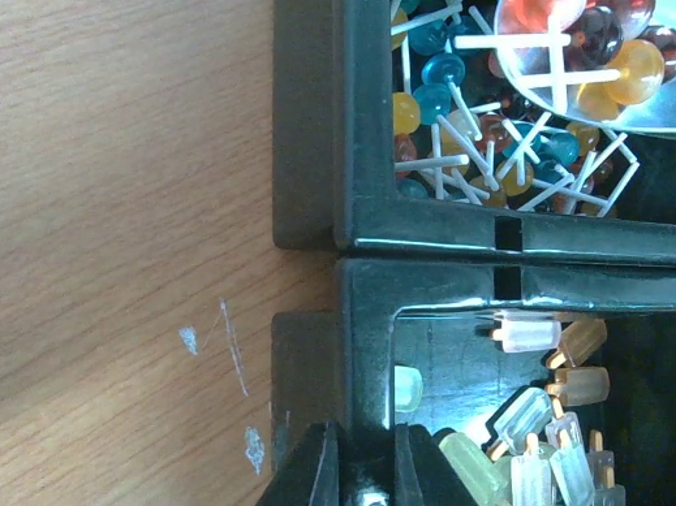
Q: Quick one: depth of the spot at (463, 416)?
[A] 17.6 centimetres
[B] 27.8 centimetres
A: [A]
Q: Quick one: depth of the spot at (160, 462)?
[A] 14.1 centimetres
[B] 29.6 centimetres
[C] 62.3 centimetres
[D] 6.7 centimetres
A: [A]
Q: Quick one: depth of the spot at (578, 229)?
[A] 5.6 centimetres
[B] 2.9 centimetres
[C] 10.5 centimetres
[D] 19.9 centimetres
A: [C]
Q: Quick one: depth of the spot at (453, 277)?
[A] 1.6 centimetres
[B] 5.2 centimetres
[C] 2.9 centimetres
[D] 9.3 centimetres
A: [D]
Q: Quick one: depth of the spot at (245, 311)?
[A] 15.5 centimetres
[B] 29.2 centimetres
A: [A]
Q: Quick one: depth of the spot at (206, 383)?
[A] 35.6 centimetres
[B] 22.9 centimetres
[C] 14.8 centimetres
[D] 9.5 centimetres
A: [C]
